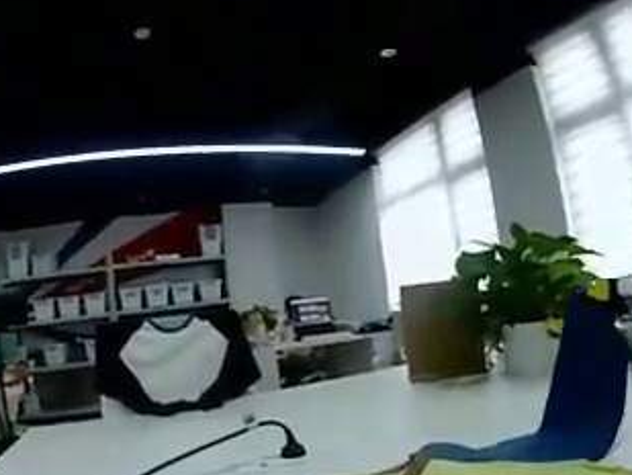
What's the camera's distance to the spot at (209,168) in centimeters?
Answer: 517
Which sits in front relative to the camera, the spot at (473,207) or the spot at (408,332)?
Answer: spot at (408,332)
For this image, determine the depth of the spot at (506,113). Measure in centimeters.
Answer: 293
